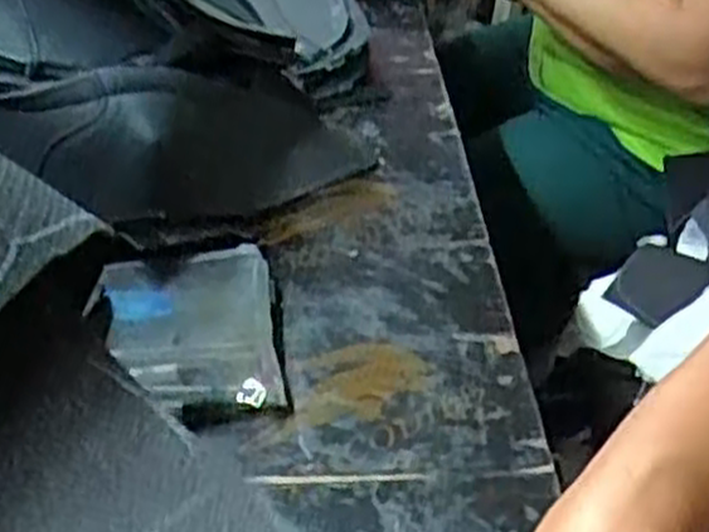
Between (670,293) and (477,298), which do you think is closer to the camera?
(477,298)

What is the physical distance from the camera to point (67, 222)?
0.38 metres

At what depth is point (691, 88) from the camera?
30.72 inches

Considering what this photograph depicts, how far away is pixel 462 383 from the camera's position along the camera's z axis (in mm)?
503

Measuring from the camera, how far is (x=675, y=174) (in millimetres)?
880

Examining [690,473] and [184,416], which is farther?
[184,416]

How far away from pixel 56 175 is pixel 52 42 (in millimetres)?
75

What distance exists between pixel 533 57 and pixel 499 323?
501 mm

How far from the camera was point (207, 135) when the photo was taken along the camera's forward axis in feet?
1.92

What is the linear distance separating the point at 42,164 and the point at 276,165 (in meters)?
0.15

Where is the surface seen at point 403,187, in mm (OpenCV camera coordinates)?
(33, -53, 649)

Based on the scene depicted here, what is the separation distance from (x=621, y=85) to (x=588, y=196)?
11.1cm

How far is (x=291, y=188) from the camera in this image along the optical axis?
0.63 m

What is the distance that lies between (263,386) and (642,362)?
33.0 cm

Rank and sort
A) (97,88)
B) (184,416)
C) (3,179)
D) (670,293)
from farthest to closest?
(670,293), (97,88), (184,416), (3,179)

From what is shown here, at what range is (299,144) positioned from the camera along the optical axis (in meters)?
0.65

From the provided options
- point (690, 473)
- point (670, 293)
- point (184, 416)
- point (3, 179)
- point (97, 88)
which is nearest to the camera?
point (690, 473)

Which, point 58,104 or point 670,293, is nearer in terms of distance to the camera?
point 58,104

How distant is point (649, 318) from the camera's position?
0.73m

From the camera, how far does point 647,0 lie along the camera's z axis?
2.600 feet

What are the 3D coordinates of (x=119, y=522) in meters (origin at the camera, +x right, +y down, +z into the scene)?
(-0.084, 0.092, 0.349)

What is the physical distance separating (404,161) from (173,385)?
26.4cm

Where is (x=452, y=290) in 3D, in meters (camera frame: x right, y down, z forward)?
(0.057, 0.014, 0.563)
